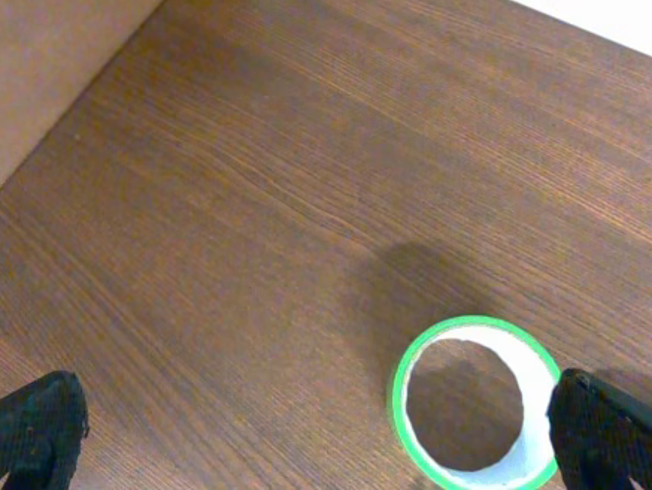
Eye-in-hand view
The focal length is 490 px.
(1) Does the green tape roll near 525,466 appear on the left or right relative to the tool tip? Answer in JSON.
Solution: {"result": "right"}
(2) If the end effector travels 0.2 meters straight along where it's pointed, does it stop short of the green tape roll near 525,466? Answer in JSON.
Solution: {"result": false}
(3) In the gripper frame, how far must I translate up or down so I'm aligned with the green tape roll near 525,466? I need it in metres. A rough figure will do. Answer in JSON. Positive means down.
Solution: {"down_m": 0.15}
